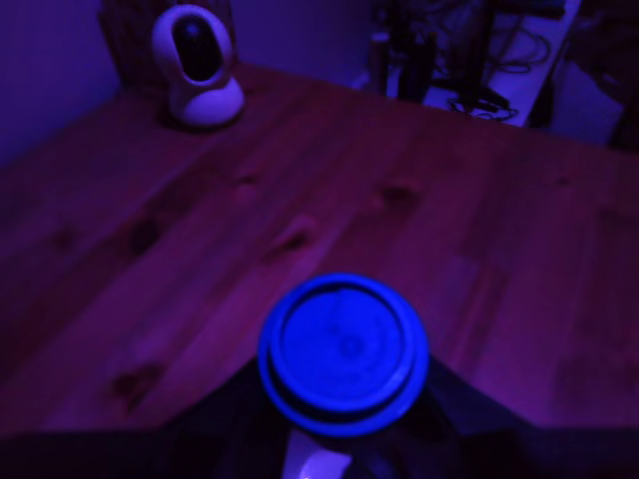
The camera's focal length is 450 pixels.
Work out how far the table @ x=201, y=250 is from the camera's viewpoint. I'd estimate 38.7 cm.
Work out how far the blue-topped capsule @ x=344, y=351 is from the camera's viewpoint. I'd estimate 9.4 cm.
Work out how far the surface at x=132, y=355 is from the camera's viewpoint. I'd estimate 32.3 cm.
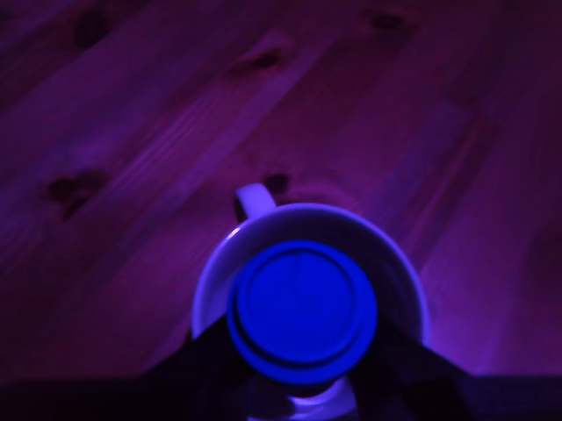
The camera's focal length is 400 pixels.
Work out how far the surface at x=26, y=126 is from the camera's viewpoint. I'd estimate 26.1 cm.
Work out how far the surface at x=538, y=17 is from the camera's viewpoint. I'd estimate 33.6 cm.
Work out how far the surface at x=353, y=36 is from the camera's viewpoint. I'd estimate 31.3 cm.
